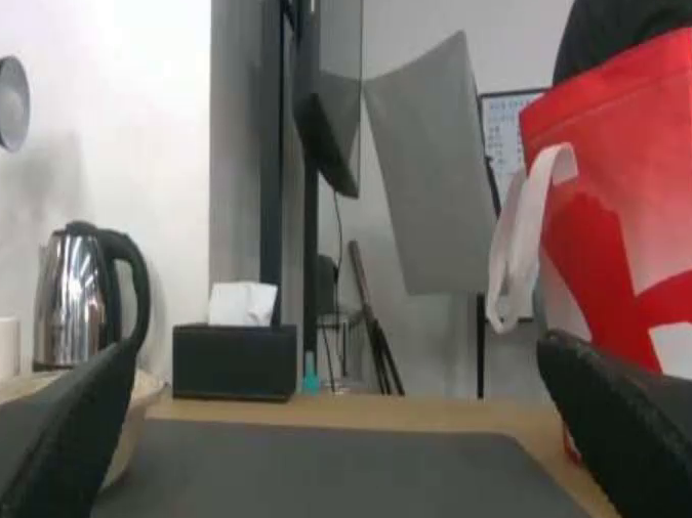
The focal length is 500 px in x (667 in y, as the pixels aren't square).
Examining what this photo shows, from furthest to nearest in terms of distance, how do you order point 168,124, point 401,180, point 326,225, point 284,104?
point 326,225, point 401,180, point 284,104, point 168,124

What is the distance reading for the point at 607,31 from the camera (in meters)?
1.084

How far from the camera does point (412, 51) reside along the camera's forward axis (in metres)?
3.072

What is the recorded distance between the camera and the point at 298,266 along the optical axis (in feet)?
5.048

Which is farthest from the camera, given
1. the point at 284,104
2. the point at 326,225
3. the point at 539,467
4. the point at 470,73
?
the point at 326,225

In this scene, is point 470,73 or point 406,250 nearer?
point 470,73

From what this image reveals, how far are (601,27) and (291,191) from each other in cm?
75.7

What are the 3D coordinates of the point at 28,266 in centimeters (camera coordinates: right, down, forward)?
(-65.9, 1.1, 97.8)

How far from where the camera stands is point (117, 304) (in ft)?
2.891

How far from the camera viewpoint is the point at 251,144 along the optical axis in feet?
3.882

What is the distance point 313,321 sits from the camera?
5.255ft

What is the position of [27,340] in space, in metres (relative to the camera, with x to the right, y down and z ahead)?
(-0.661, 0.126, 0.971)

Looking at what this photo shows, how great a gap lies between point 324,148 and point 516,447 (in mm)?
647

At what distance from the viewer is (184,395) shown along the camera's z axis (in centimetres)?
82.1

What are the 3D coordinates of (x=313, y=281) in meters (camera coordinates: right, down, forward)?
(-0.099, 0.053, 1.522)

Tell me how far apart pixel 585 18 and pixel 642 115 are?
851mm

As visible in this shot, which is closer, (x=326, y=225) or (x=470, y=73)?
(x=470, y=73)

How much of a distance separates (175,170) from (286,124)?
1.082 ft

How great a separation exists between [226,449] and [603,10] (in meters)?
1.015

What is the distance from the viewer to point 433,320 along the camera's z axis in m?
2.962

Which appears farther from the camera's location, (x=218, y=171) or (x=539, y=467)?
(x=218, y=171)

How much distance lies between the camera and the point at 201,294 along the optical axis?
945 millimetres

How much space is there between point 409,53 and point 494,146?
0.768 metres
